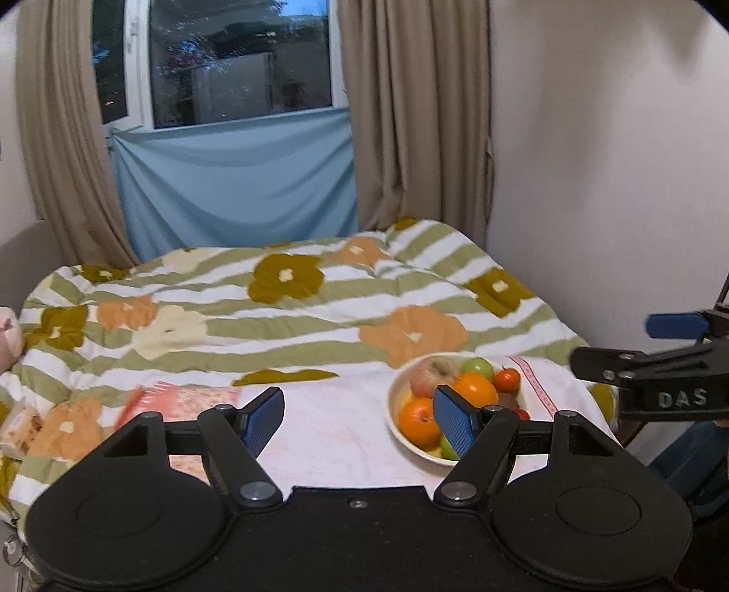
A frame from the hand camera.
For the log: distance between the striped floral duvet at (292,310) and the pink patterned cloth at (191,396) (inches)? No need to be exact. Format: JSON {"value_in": 21}
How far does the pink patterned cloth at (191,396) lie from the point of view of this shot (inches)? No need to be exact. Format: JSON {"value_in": 18}
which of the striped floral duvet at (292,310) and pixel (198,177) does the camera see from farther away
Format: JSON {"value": "pixel (198,177)"}
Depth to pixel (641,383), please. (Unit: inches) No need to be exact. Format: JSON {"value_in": 4}
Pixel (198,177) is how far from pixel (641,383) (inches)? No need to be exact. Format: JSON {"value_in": 65}
